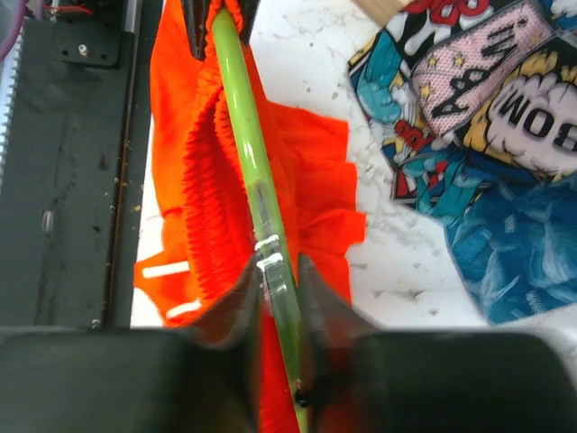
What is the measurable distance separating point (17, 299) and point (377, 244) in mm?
381

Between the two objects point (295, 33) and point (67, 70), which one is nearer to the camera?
point (67, 70)

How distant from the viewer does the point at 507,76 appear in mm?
334

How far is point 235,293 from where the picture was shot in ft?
0.341

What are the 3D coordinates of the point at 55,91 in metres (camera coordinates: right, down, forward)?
(-0.254, -0.138, 0.383)

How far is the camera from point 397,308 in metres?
0.405

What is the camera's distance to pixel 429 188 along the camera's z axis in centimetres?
42.1

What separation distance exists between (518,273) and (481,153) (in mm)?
132

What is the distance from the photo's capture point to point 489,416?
30 mm

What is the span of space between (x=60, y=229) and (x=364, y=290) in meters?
0.333

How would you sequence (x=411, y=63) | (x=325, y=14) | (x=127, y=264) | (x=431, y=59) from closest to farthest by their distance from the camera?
(x=127, y=264), (x=431, y=59), (x=411, y=63), (x=325, y=14)

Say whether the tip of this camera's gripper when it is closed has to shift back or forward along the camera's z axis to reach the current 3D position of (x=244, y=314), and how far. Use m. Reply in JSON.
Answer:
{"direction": "back", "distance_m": 0.061}

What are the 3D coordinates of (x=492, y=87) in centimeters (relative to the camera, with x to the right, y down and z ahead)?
(21.3, -13.4, 36.1)

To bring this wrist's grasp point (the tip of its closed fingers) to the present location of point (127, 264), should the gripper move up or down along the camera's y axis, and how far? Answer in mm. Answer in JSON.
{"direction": "down", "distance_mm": 30}

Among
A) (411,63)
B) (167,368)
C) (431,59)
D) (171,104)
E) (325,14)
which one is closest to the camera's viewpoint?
(167,368)

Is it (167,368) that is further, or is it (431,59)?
(431,59)

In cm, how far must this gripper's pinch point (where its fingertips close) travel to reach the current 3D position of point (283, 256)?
2.4

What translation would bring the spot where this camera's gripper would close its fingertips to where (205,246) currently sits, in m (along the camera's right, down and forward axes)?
(-0.047, -0.003, 0.063)

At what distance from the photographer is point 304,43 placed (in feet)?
1.466

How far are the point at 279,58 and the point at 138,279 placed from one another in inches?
12.08

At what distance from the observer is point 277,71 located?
43.4cm

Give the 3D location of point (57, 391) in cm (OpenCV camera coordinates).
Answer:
(-2.1, 1.6, 3.1)

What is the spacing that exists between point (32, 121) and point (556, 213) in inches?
21.37

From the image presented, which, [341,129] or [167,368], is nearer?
[167,368]

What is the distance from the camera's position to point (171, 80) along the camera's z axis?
0.334 metres

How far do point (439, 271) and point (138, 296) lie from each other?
0.343 metres

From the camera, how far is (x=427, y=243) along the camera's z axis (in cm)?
42.5
